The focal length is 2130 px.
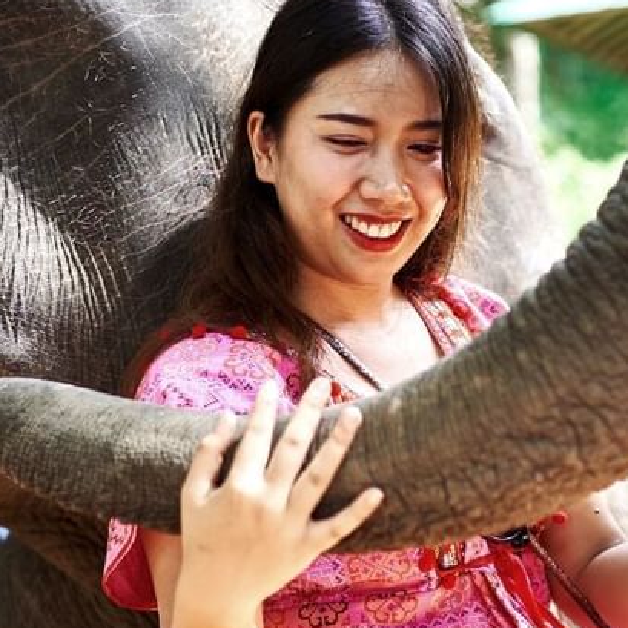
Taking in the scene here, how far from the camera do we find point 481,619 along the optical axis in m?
2.17

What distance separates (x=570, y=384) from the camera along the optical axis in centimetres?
158

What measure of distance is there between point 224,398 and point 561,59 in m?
23.5

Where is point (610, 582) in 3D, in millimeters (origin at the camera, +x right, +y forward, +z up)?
(320, 2323, -291)

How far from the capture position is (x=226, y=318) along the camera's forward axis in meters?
2.21

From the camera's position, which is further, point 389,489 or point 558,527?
point 558,527

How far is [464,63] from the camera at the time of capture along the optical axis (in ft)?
7.52

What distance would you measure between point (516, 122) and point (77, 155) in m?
0.76

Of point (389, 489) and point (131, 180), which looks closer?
point (389, 489)

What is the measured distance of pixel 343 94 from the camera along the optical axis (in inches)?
86.6

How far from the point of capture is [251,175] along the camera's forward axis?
2.30m

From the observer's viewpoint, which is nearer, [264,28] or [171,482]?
[171,482]

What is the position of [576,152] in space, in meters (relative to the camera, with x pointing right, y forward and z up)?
(2.58, 21.14, 1.58)

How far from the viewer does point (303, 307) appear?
7.40ft

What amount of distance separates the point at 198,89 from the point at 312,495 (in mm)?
1001

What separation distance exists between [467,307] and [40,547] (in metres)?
0.62

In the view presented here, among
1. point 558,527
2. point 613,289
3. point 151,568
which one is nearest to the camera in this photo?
point 613,289

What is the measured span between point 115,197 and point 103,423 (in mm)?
848

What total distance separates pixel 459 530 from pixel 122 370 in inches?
36.3

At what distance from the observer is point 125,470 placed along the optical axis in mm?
1626

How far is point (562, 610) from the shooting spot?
7.80ft

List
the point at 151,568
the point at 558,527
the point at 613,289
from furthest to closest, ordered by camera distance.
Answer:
1. the point at 558,527
2. the point at 151,568
3. the point at 613,289

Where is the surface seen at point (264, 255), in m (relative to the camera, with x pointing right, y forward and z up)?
(-0.05, 2.23, 0.06)
